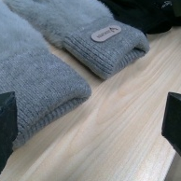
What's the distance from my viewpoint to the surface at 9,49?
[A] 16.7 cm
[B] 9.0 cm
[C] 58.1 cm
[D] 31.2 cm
[A]
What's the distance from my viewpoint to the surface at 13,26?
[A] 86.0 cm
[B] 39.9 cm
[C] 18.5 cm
[C]
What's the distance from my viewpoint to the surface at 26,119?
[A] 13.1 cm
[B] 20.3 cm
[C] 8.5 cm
[A]
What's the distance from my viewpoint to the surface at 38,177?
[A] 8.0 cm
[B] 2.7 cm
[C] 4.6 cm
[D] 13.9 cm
[D]
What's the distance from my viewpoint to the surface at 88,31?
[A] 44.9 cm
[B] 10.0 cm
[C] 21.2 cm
[C]
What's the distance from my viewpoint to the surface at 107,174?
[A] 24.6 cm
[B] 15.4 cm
[B]
